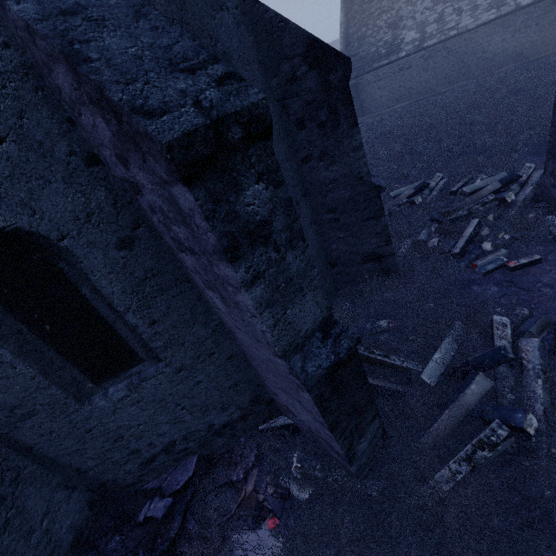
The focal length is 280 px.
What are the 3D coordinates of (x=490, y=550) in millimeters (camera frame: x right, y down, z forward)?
(1843, 2363, 2412)

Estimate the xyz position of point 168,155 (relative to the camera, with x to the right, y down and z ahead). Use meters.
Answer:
(-0.54, -0.60, 1.36)

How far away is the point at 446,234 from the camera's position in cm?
602

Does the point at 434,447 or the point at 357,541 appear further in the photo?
the point at 434,447

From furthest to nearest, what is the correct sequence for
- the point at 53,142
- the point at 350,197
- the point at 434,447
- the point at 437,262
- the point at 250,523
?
1. the point at 437,262
2. the point at 350,197
3. the point at 250,523
4. the point at 434,447
5. the point at 53,142

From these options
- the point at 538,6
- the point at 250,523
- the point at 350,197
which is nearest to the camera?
the point at 250,523

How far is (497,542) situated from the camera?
238 cm

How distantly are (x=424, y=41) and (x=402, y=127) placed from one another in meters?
11.0

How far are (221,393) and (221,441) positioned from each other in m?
0.96

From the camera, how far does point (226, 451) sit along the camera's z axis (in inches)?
159

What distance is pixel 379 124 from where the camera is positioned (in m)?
16.4

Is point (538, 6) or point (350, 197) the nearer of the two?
point (350, 197)

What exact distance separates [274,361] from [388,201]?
709cm

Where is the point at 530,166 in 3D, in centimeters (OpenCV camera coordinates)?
(602, -267, 664)

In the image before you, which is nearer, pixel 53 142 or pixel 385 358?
pixel 53 142

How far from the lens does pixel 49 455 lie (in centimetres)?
317

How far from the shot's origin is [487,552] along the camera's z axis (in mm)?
2525

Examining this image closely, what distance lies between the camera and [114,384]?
3.12 metres

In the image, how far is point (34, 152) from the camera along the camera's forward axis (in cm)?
197

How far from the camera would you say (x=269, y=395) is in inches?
150

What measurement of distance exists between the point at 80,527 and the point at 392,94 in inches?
1066

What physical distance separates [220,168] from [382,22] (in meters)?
27.7

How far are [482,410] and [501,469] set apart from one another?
0.55 m
